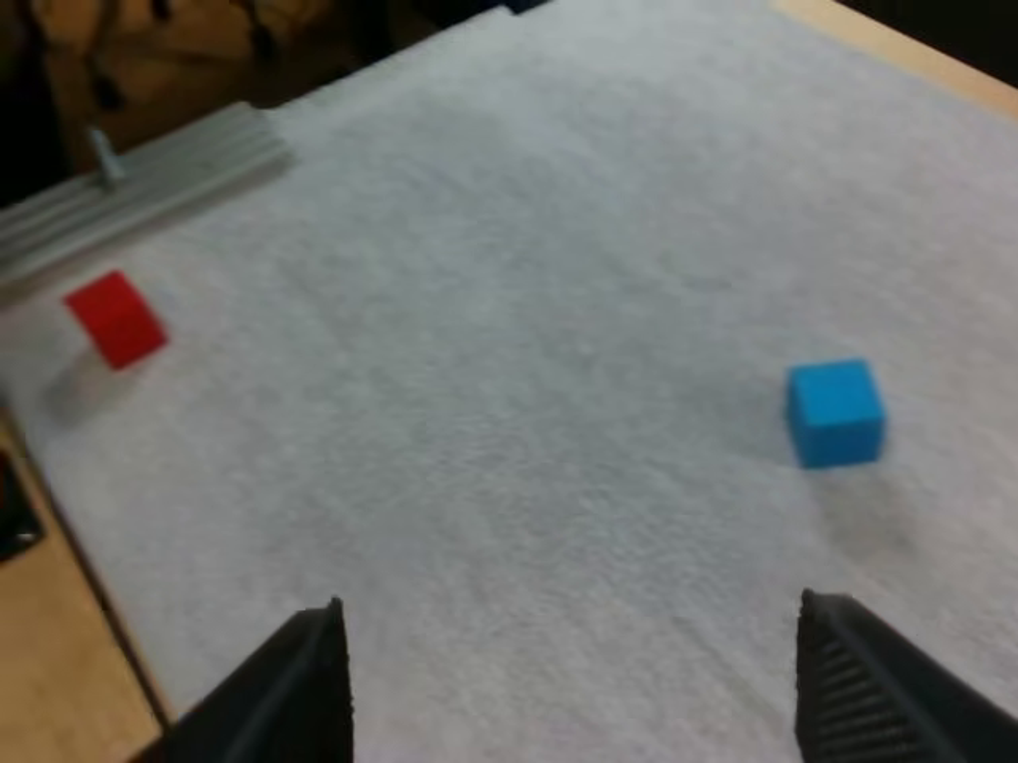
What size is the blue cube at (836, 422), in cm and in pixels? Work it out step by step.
Actual span: about 5.3 cm
Edge pixels: (829, 363), (842, 464)
Span in pixels = sqrt((842 - 829)^2 + (464 - 363)^2) = 102 px
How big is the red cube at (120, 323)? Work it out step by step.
Actual span: about 5.3 cm
Edge pixels: (92, 283), (143, 356)
Span in pixels = sqrt((143 - 92)^2 + (356 - 283)^2) = 89 px
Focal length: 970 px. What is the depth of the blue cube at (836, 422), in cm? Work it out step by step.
Depth = focal length * actual span / span in pixels = 970 * 5.3 / 102 = 50.4 cm
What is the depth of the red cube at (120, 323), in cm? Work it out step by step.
Depth = focal length * actual span / span in pixels = 970 * 5.3 / 89 = 57.8 cm
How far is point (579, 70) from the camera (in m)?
0.778
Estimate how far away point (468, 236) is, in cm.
66.3
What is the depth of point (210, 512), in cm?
53.6
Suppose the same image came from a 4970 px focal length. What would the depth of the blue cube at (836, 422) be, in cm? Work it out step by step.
Depth = focal length * actual span / span in pixels = 4970 * 5.3 / 102 = 258.2 cm
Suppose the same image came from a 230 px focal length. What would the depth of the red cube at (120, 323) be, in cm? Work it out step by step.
Depth = focal length * actual span / span in pixels = 230 * 5.3 / 89 = 13.7 cm
